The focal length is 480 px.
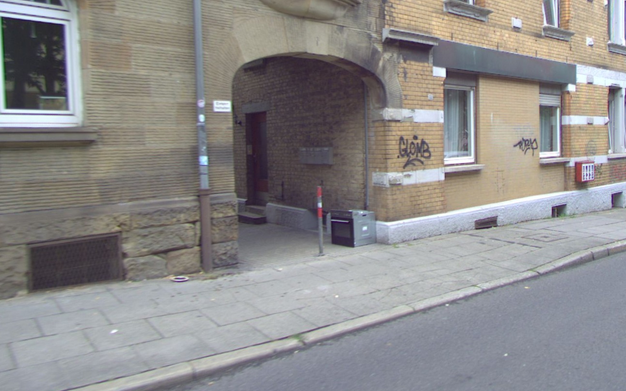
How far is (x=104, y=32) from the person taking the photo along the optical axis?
215 inches

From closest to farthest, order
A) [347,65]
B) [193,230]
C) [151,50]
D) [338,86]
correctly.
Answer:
[151,50] → [193,230] → [347,65] → [338,86]

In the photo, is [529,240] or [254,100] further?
[254,100]

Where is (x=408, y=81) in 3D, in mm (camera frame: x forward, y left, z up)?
(8371, -1713, 1952)

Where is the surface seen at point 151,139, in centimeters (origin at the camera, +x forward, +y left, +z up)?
(585, 191, 64)

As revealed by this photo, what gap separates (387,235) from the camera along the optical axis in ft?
27.2

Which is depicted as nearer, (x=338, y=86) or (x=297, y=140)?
(x=338, y=86)

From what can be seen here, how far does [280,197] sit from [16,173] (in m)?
6.54

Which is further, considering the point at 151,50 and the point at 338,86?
the point at 338,86

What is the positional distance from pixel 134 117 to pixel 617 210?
1268 centimetres

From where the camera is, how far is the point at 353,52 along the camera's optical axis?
764 centimetres

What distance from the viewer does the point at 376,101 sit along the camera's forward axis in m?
8.35

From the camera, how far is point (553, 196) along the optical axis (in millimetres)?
11365

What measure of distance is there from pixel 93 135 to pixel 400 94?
4969 millimetres

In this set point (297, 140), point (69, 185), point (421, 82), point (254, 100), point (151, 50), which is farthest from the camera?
point (254, 100)

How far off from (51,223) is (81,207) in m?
0.32

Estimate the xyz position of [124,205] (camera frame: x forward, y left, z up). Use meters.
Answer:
(5.69, 2.13, -0.10)

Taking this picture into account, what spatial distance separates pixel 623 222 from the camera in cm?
1046

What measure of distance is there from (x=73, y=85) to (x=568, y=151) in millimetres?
11355

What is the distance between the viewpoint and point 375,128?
8461mm

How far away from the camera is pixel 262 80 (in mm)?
11558

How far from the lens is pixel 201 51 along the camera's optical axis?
19.8 ft

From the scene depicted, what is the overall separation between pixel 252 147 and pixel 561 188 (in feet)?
26.4
